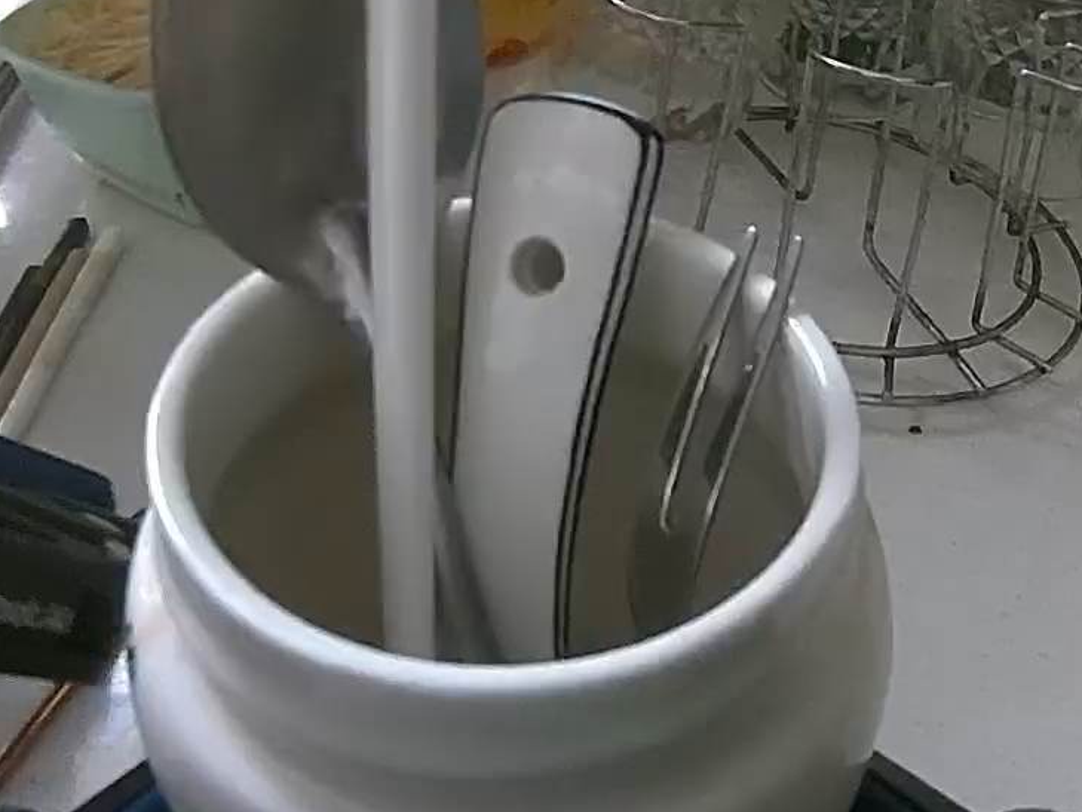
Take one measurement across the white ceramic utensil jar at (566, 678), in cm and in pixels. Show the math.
Actual size ~ 6.6 cm
Edges: (133, 644), (880, 703)
Size in the image = sqrt((880 - 133)**2 + (703 - 644)**2) = 749 px
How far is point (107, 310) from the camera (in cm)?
32.5
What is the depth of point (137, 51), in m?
0.341
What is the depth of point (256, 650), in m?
0.076
